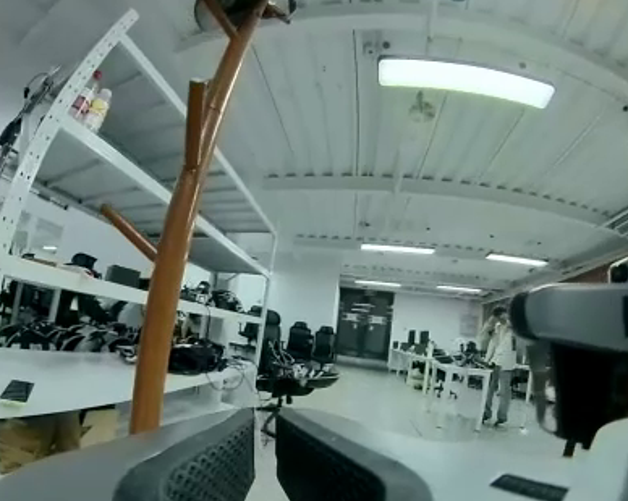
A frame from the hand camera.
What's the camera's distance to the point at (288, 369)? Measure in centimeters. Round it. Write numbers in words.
two hundred eleven centimetres

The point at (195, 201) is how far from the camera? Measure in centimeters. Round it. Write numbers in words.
twenty-four centimetres

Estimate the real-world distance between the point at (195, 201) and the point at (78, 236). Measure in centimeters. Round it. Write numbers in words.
five hundred ninety-one centimetres

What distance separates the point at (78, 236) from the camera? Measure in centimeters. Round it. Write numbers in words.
three hundred seventy-five centimetres

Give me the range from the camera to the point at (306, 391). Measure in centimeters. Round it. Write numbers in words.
two hundred five centimetres

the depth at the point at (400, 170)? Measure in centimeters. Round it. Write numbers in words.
two hundred seventy-one centimetres

